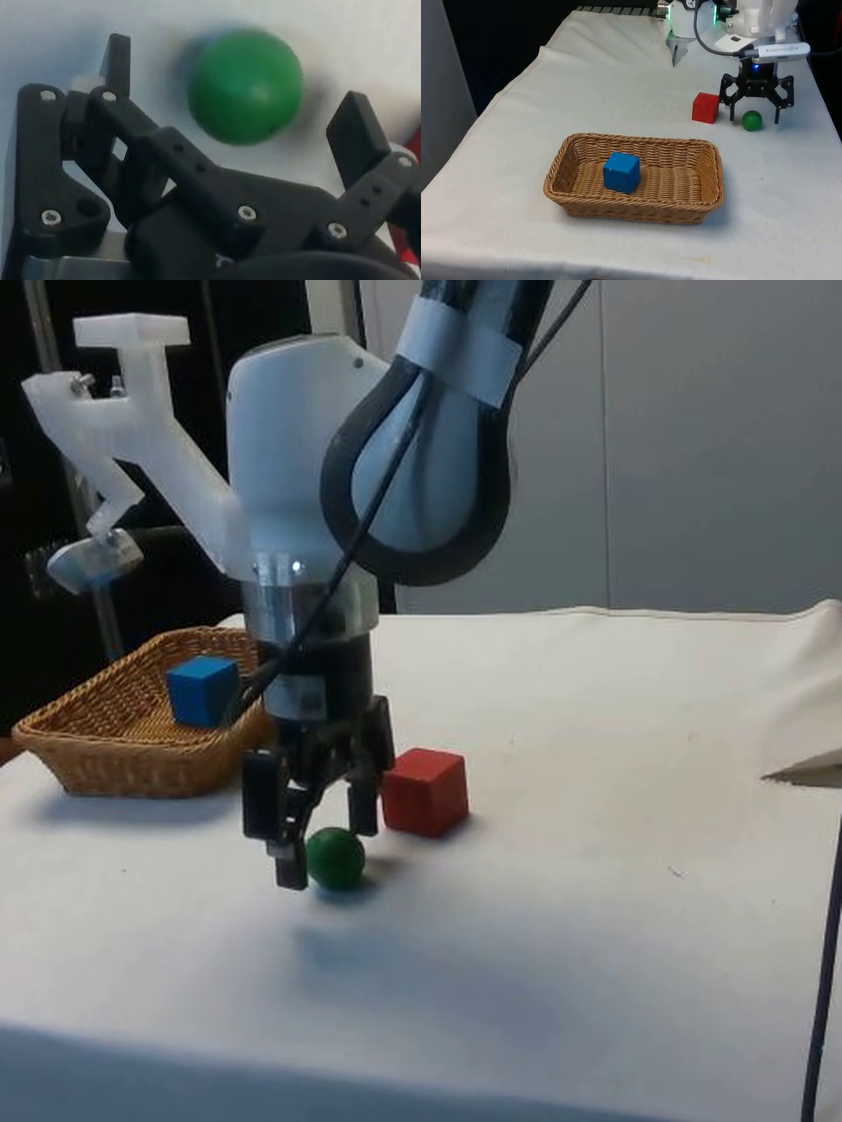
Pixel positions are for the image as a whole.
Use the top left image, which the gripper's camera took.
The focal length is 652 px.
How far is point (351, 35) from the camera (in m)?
0.255
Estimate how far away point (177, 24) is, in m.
0.257
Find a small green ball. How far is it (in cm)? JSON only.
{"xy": [247, 85], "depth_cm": 22.7}
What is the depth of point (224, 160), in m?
0.297
